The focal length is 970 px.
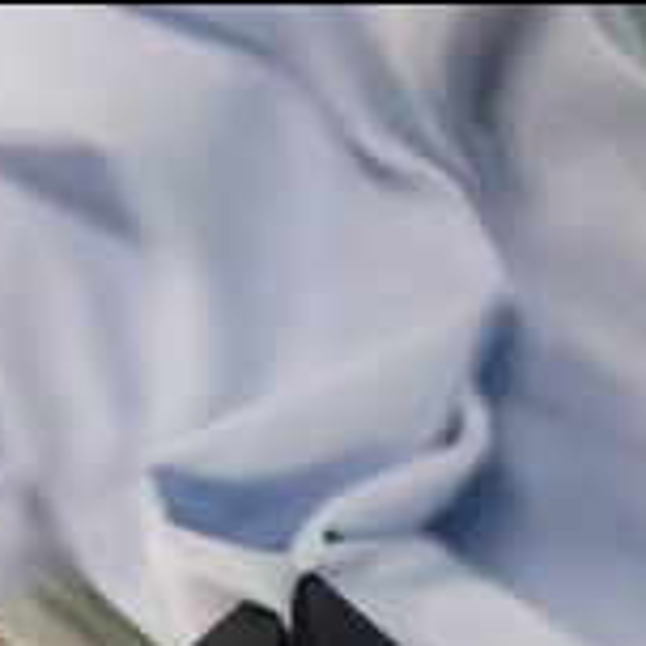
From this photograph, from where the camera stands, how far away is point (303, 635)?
0.168 m

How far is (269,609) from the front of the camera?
6.63 inches

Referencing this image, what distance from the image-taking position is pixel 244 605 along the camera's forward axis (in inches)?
6.71

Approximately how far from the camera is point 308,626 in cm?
16.6

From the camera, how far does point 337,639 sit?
0.509 ft
